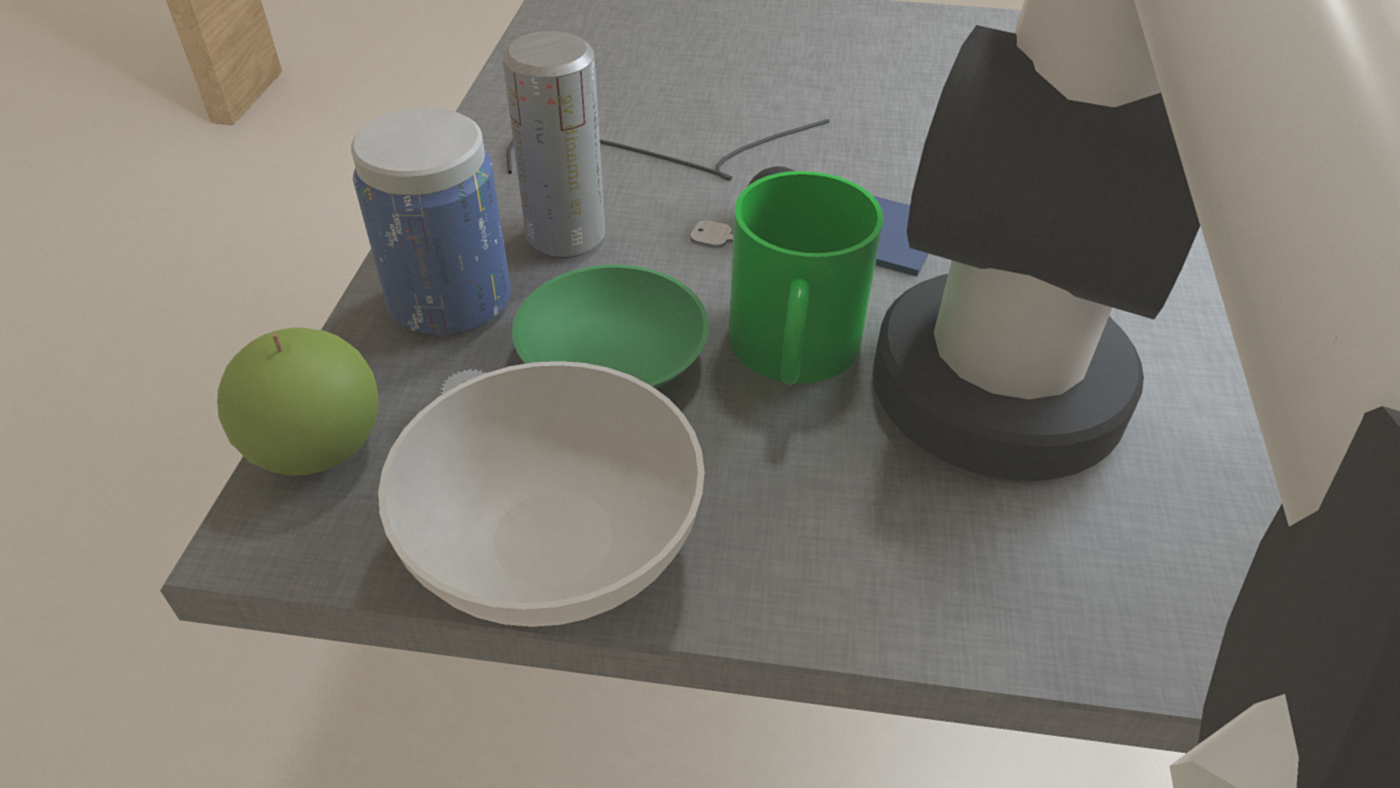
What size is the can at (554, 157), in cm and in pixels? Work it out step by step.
Physical size ≈ 13.9 cm
Edges: (547, 31), (561, 257)
Size in pixels = √((561 - 547)² + (257 - 31)²) = 226 px
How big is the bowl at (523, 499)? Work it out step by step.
Physical size ≈ 14.5 cm
Edges: (394, 548), (695, 436)
Size in pixels = √((695 - 394)² + (548 - 436)²) = 321 px
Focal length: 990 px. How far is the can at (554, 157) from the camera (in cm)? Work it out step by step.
Depth = focal length × physical size / size in pixels = 990 × 13.9 / 226 = 60.9 cm
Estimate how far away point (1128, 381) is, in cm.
52.7
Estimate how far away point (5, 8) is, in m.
2.29
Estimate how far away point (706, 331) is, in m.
0.56
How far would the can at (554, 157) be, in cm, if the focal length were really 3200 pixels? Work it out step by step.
Depth = focal length × physical size / size in pixels = 3200 × 13.9 / 226 = 196.8 cm
